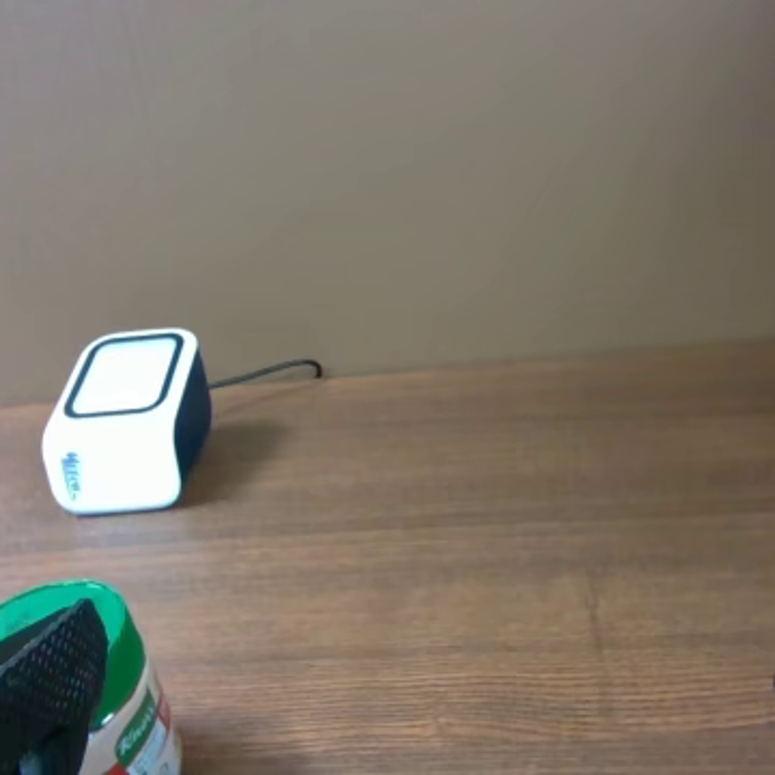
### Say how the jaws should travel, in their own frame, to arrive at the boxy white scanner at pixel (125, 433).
20.8 cm left, 14.6 cm down and 32.6 cm forward

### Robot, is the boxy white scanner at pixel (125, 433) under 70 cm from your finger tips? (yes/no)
Yes

